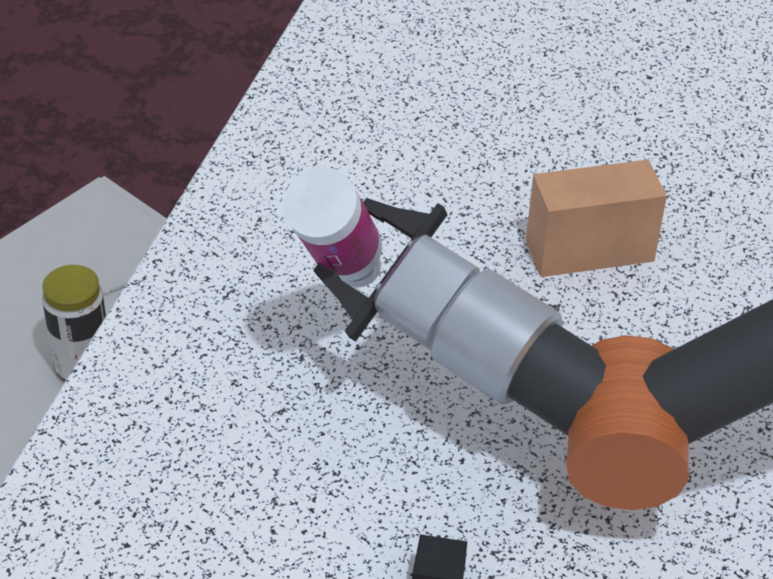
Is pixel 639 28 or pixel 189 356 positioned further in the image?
pixel 639 28

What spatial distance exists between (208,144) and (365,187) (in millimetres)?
1516

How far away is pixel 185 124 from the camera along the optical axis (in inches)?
109.93

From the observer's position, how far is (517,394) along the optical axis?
1020 millimetres

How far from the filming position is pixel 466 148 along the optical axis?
130.9 cm

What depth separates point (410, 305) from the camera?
1.038 metres

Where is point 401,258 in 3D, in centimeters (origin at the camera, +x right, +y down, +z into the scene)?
(0.9, -1.9, 105.0)

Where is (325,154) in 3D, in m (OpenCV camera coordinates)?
(-0.047, -0.106, 1.301)

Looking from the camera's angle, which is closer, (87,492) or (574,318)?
(87,492)

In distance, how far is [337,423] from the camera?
3.637ft

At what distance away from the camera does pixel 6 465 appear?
5.672 feet

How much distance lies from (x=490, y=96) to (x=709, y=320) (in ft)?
0.945

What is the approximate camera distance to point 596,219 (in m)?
1.180

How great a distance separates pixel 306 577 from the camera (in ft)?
3.350

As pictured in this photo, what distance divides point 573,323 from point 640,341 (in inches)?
6.54

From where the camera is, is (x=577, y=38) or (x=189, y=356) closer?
(x=189, y=356)

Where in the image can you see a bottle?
(334, 225)

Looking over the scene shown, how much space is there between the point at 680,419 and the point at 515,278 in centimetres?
25.5
